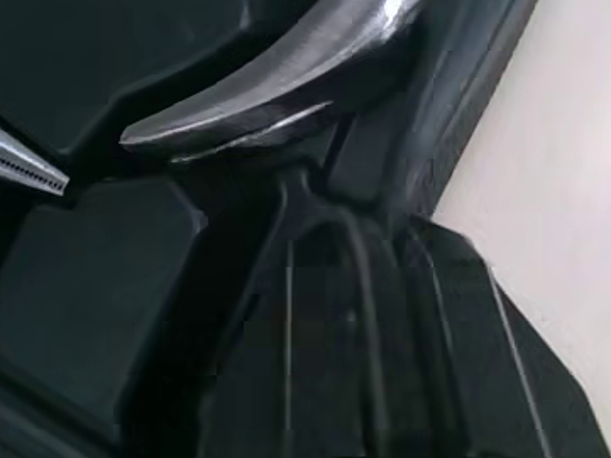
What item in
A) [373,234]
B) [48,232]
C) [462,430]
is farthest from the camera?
[48,232]

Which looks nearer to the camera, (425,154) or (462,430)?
(462,430)

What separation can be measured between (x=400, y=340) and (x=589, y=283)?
0.058 metres

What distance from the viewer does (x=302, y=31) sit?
97 mm

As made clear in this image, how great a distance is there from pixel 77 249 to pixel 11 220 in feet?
0.077

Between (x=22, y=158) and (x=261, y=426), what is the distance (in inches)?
2.96

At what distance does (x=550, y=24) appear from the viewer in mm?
116

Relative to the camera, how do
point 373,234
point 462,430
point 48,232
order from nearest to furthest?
point 462,430
point 373,234
point 48,232

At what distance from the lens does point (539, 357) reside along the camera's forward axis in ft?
0.217

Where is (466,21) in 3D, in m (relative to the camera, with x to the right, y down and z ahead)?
(0.023, -0.030, 0.092)

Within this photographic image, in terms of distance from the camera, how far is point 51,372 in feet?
0.342

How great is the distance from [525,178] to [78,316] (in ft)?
0.254

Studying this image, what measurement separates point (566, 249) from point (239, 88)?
0.199 feet

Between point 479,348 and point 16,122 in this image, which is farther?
point 16,122

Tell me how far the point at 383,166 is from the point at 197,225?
2.8cm

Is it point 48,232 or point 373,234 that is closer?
point 373,234

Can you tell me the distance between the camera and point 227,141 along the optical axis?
10.4cm

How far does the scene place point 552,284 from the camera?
111 millimetres

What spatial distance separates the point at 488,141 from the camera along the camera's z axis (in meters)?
0.116

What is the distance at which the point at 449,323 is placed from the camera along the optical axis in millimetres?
67

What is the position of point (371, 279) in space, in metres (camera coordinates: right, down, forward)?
(0.007, 0.006, 0.075)

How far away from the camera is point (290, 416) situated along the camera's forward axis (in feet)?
0.198

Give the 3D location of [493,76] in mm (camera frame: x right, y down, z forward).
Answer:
(28, -23, 98)
